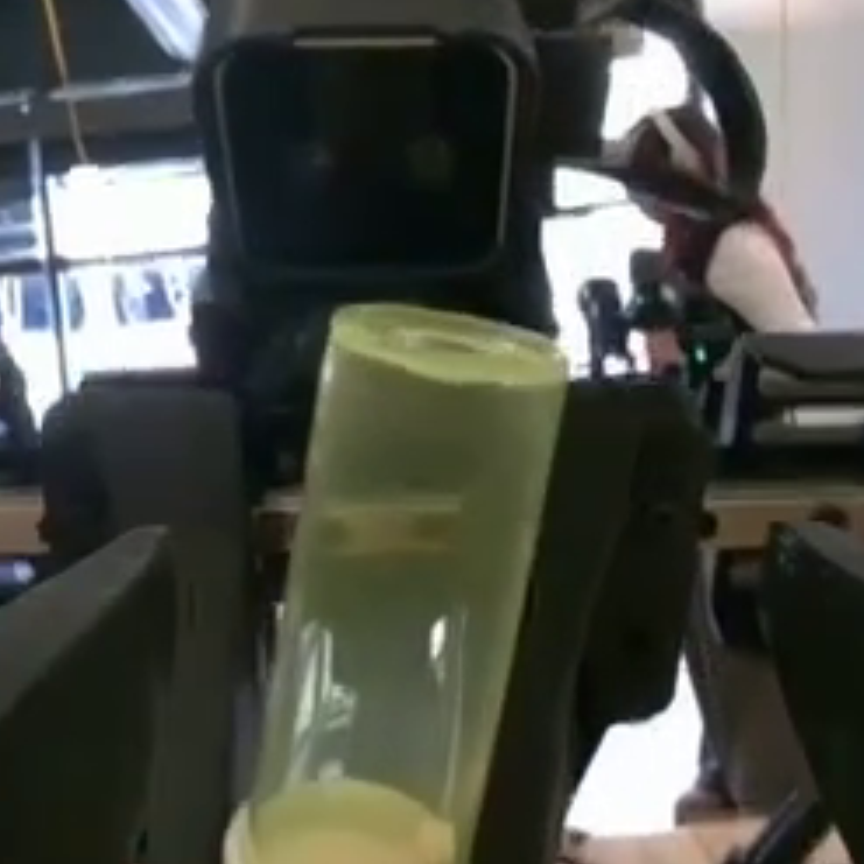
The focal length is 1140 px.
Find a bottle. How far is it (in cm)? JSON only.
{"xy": [438, 383], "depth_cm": 10.0}
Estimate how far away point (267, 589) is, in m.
0.154
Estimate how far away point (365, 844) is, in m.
0.111
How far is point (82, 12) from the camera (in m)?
4.381
